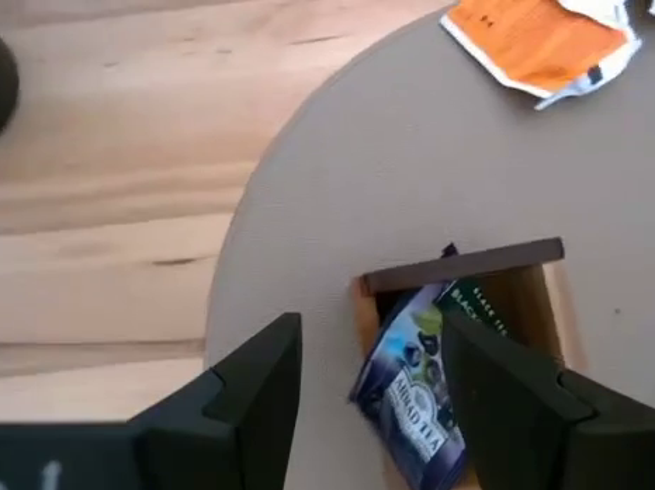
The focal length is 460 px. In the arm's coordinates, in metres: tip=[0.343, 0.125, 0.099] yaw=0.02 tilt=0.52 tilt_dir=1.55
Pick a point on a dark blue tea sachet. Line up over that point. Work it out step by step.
Dark blue tea sachet: pixel (420, 386)
Where the gripper would land: (357, 336)
Offset right in the picture ~ 0.020 m
Offset up in the picture ~ -0.016 m
Picture right, in the arm's axes = (cos(yaw), sin(yaw)) = (cos(0.02), sin(0.02)) = (1.000, 0.020)
Picture up, in the arm's axes = (-sin(yaw), cos(yaw)) = (-0.020, 1.000)
Move = offset right * picture right + offset up * picture up = 0.020 * (1.000, 0.020) + (-0.016) * (-0.020, 1.000) = (0.020, -0.016) m
Target = tip + move = (0.343, 0.125) + (0.020, -0.016) = (0.363, 0.109) m
Distance to move = sqrt(0.020**2 + (-0.016)**2) = 0.026 m
Lined up to begin with (within 0.02 m)? 0.026 >= 0.02, so no
